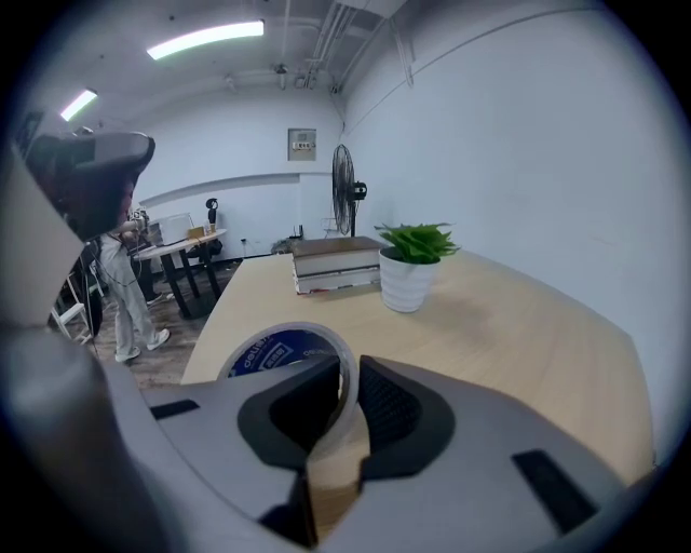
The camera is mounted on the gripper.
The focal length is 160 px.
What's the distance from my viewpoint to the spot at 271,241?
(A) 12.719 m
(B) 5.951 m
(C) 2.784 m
C
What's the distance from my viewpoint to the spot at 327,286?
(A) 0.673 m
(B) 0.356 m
B
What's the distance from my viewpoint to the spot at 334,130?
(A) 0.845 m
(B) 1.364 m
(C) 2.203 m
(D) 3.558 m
C
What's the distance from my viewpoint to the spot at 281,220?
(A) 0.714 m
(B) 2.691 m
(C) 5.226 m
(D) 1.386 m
B
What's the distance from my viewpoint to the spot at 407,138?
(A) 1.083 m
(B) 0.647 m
A
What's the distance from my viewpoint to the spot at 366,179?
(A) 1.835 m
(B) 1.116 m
A
